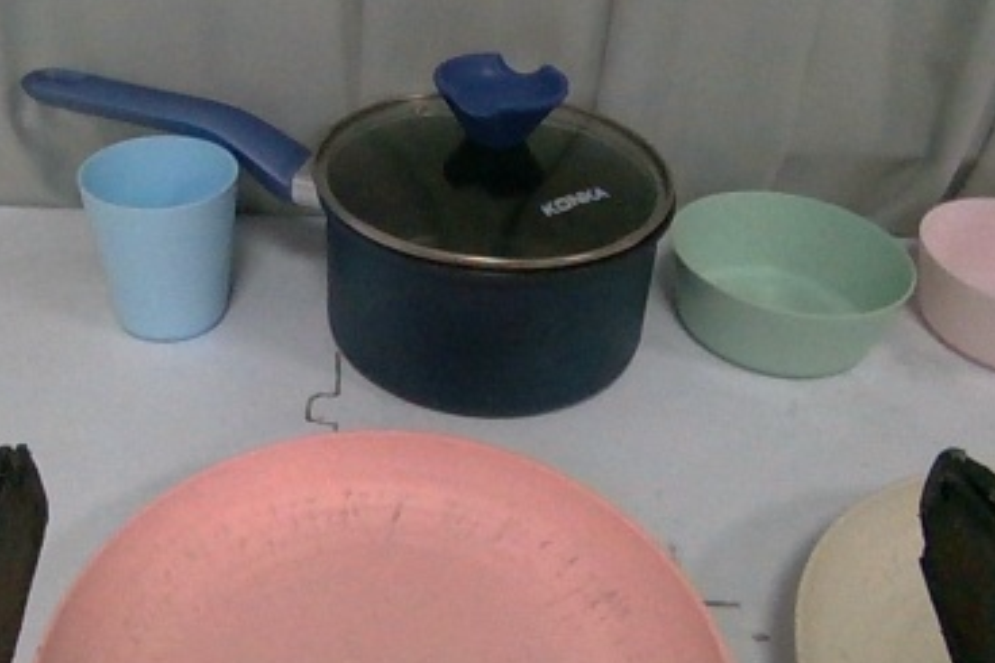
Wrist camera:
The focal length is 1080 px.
Q: Nearer to camera: the green bowl, or the pink plate near [366, 645]?
A: The pink plate is closest.
Q: Width across the green bowl, please.
A: 11.8 centimeters or so.
Q: how far apart the green bowl near [790, 282] and the pink plate near [366, 645]
A: Roughly 33.5 centimeters in a straight line.
